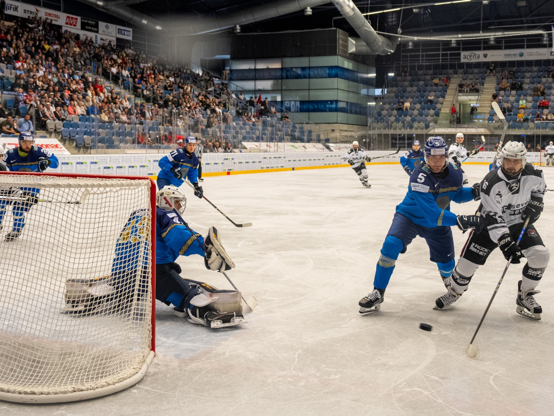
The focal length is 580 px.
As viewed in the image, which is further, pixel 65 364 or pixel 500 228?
pixel 500 228

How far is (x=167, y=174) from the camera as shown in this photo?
8401 millimetres

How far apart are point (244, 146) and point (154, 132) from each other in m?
4.75

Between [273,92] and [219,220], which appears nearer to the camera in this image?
[219,220]

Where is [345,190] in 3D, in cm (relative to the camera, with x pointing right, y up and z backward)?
(169, 42, -1419)

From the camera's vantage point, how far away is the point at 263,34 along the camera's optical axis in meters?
33.7

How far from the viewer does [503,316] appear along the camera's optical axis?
412 centimetres

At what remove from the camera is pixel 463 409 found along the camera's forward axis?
2643mm

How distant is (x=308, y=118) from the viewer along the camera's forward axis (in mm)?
33295

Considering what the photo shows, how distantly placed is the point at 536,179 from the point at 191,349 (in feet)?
8.17

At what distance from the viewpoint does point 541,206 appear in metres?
3.83

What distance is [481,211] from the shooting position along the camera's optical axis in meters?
4.07

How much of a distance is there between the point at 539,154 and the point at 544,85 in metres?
8.38

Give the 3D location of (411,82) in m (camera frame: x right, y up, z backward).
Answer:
(8.29, 7.76, -35.66)

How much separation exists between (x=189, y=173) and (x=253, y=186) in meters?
6.27

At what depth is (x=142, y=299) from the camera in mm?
3742

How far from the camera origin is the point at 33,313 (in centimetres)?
405

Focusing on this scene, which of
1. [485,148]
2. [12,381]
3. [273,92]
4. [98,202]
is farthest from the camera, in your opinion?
[273,92]

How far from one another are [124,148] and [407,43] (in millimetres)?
25548

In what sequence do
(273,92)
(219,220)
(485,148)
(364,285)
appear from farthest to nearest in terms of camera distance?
1. (273,92)
2. (485,148)
3. (219,220)
4. (364,285)

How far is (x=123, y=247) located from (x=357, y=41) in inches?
1248

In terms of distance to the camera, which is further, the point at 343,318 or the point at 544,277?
the point at 544,277

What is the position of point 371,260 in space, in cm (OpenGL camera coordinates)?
(100, -55, -610)
